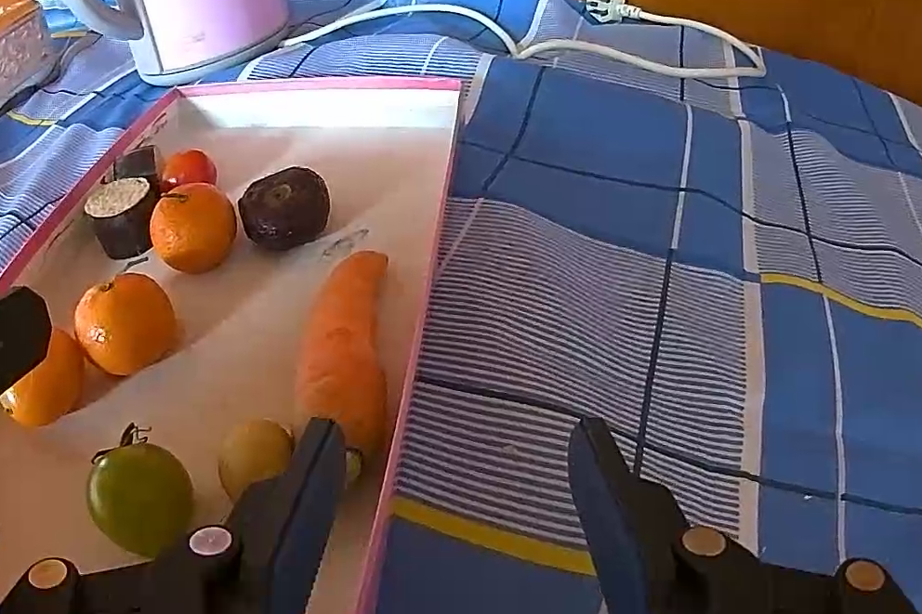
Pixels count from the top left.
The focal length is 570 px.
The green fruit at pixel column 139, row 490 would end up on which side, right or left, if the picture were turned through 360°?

left

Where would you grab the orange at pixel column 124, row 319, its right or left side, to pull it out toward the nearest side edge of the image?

left

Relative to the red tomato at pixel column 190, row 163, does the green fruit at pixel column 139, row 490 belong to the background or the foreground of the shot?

the foreground

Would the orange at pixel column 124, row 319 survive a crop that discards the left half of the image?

no

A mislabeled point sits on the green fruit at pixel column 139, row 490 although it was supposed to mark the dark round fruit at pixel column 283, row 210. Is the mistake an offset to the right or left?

left

